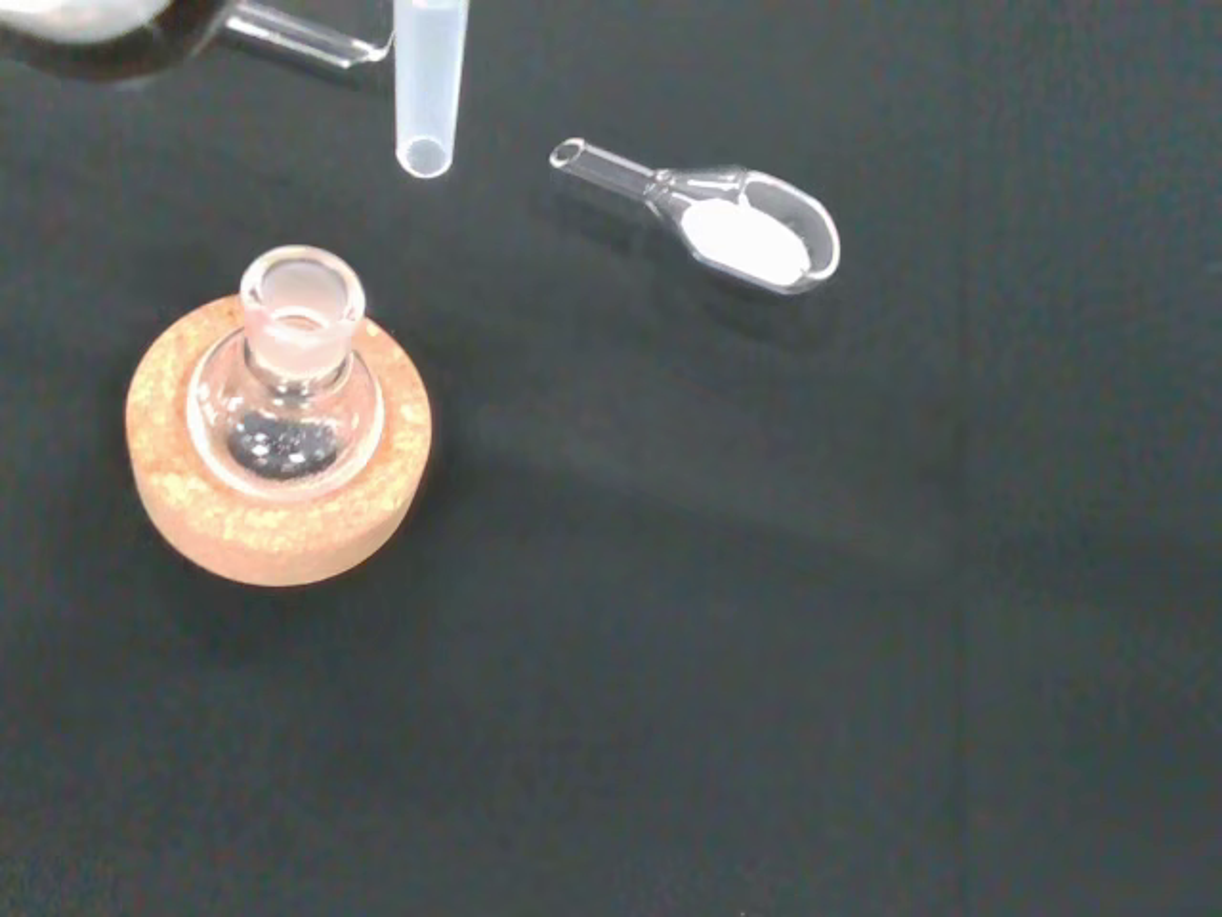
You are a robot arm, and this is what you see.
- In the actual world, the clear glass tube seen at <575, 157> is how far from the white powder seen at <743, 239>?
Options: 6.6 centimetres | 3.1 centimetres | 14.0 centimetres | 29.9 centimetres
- 6.6 centimetres
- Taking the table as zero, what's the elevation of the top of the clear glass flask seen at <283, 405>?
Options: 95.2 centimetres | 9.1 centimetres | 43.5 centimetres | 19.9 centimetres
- 9.1 centimetres
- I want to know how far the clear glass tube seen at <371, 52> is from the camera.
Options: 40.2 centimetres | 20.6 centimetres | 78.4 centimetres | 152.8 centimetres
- 40.2 centimetres
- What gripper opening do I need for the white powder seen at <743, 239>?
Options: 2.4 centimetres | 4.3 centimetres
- 2.4 centimetres
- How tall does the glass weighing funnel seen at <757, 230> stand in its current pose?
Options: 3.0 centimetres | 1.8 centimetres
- 1.8 centimetres
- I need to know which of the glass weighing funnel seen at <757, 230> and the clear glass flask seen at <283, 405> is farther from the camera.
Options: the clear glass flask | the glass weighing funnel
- the glass weighing funnel
